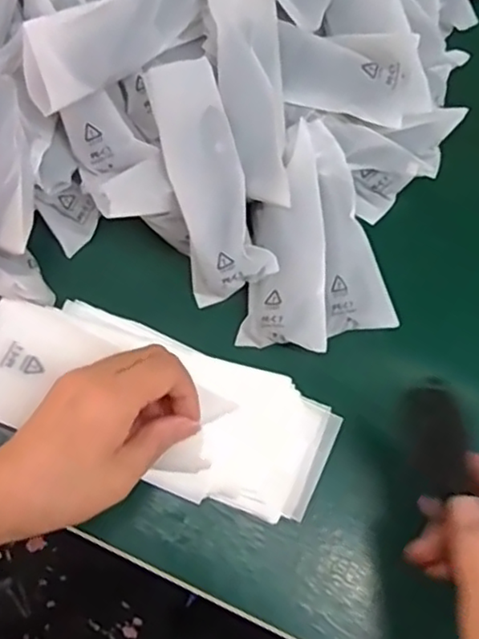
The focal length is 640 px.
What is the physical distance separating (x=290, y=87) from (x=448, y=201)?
321mm

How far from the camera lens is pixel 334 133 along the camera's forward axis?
1.460 feet

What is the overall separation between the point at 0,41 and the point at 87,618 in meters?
0.354

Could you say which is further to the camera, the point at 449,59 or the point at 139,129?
the point at 449,59

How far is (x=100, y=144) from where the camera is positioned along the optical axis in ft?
1.312

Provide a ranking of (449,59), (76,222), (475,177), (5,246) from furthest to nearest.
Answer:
(475,177)
(449,59)
(76,222)
(5,246)

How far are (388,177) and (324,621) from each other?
28.3 centimetres

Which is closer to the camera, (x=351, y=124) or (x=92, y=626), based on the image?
(x=92, y=626)

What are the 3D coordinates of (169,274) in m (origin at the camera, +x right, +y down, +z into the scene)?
(-0.049, -0.031, 0.441)

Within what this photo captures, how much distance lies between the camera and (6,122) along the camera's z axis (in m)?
0.378

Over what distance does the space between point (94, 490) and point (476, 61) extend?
1.807 ft

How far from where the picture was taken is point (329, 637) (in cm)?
38.2

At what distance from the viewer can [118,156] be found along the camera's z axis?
40.4 cm

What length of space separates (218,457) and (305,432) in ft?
0.185

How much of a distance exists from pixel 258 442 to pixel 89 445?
0.117 metres

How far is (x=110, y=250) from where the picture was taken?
1.446ft

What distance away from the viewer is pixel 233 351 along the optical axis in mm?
432

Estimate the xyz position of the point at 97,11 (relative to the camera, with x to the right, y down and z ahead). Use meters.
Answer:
(-0.083, -0.181, 0.361)

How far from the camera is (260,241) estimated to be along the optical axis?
439 mm

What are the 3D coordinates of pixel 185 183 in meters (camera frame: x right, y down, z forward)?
(-0.034, -0.085, 0.397)

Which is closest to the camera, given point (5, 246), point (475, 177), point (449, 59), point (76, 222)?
point (5, 246)

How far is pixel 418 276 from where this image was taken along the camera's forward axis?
71.3 cm

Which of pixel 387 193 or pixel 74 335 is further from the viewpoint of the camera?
pixel 387 193
